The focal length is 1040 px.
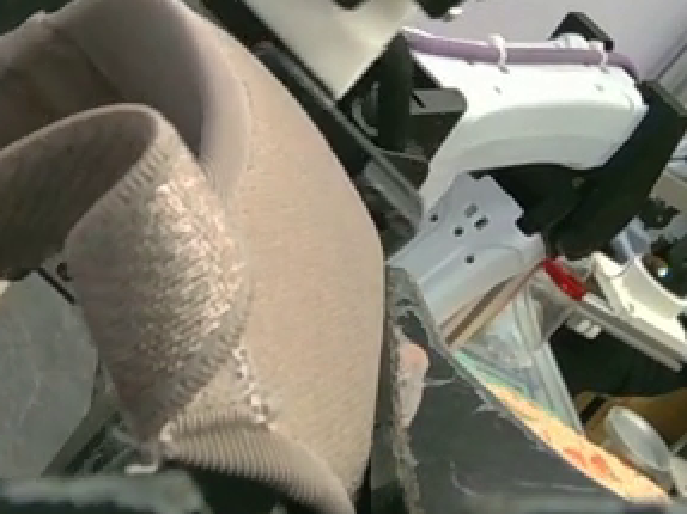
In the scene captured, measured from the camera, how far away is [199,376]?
83 mm

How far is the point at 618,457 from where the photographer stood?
3.561 feet

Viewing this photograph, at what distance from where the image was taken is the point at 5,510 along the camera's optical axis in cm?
3.5

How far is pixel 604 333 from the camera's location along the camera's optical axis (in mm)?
1574

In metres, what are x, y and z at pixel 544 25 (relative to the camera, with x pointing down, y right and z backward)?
(-0.198, 0.171, -0.862)

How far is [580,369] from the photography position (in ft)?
5.532

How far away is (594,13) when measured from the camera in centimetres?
86.1

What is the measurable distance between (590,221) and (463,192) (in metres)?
0.075

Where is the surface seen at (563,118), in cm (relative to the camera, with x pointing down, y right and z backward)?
(-7.0, 11.1, -51.3)

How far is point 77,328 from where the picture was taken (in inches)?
32.29

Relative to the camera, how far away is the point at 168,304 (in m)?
0.085

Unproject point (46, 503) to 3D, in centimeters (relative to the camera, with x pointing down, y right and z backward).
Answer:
(0.8, -0.9, -3.4)

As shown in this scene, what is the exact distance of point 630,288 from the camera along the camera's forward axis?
1564 mm
